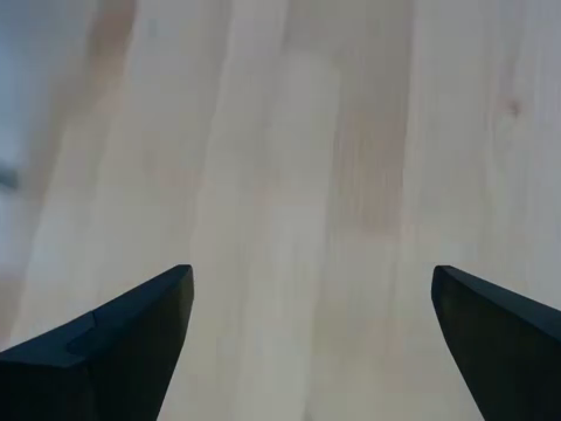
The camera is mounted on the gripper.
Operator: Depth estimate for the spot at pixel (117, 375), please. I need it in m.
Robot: Maybe 0.066 m.
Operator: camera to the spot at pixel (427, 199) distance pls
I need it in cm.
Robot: Around 23.3 cm.
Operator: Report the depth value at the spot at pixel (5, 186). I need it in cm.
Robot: Approximately 31.9 cm.
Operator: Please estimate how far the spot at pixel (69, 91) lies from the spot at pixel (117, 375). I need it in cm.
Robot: I'd say 32.9 cm.
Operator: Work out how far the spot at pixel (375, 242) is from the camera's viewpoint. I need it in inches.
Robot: I'd estimate 9.2 in.
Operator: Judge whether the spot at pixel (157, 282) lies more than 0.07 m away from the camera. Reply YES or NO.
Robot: YES
